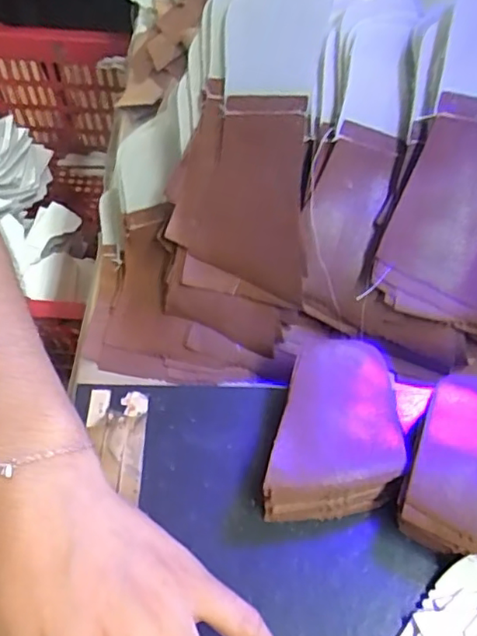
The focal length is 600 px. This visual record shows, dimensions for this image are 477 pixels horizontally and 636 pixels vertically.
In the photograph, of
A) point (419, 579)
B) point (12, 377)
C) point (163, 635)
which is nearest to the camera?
point (163, 635)

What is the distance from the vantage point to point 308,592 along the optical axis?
25.5 cm

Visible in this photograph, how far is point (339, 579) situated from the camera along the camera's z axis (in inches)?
10.15

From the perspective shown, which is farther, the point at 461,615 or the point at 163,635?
the point at 461,615

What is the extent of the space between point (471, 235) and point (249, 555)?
7.57 inches

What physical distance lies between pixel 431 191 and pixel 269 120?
88 millimetres

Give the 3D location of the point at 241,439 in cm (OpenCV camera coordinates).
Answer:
(0.2, 6.1, 29.6)

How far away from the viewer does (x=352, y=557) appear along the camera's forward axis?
262 mm

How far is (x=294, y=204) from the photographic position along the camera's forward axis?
1.046ft

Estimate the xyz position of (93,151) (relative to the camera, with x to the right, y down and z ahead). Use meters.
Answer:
(-0.216, -0.243, 0.929)

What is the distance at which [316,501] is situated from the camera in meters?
0.267

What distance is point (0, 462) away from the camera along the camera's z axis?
21.3 centimetres

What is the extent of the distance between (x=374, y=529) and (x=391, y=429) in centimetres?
4.7

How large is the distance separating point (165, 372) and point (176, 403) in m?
0.042

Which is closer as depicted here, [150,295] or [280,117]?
[280,117]

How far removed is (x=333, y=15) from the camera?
310 mm

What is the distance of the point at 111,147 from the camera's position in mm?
928

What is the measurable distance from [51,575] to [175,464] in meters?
0.099

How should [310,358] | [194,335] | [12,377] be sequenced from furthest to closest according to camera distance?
[194,335] > [310,358] > [12,377]

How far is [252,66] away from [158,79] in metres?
0.168

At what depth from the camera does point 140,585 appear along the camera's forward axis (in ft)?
0.682

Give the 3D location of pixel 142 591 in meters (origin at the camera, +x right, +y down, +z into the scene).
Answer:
(-0.035, 0.099, 0.207)

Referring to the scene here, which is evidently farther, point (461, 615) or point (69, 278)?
point (69, 278)
